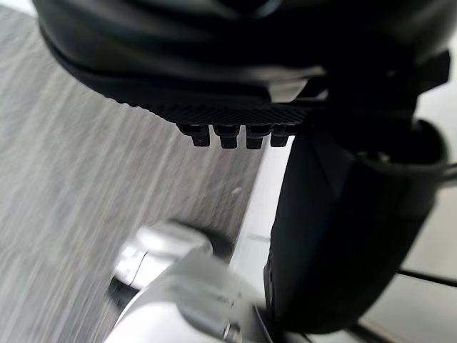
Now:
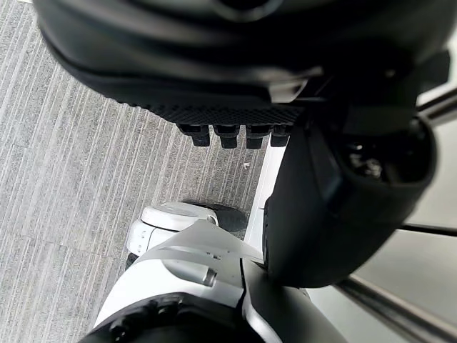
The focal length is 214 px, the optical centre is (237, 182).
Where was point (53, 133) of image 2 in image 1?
[40, 139]
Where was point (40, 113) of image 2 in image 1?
[28, 118]
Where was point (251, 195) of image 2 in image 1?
[240, 220]
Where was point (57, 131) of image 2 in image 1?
[44, 138]
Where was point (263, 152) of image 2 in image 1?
[254, 178]
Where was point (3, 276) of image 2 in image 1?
out of view
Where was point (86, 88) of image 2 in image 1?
[82, 98]
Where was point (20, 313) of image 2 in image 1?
out of view
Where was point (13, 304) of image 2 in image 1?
out of view
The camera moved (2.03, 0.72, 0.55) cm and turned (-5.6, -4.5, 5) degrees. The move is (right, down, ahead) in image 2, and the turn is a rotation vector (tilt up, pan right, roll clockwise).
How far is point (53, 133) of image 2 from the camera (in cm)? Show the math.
Same point in image 1: (40, 139)
Lens distortion: small
With the camera's turn undone = (40, 139) rotated by (5.6, 4.5, -5) degrees = (62, 136)
Parallax in x = 62 − 53 = 9 px, too small to triangulate
Depth by eye ≈ 59.0 cm
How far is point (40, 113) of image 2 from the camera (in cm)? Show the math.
Same point in image 1: (28, 118)
Lens distortion: small
With the camera's turn undone = (28, 118) rotated by (5.6, 4.5, -5) degrees = (48, 117)
Parallax in x = 48 − 40 = 8 px, too small to triangulate
Depth by eye ≈ 59.0 cm
